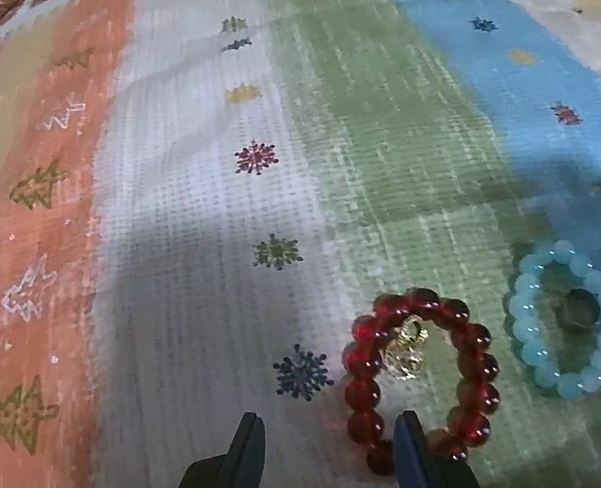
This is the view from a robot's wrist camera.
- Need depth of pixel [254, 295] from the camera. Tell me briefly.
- About 18.5 centimeters.
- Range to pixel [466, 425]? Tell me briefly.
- About 14.7 centimeters from the camera.
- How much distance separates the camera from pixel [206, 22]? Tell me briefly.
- That's 32.2 centimeters.
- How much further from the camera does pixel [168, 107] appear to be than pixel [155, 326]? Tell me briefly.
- The gap is 8.0 centimeters.
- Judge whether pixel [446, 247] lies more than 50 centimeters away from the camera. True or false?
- False.
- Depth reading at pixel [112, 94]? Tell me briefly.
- I'd estimate 27.7 centimeters.
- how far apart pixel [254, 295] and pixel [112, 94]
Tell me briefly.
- Somewhere around 19.6 centimeters.
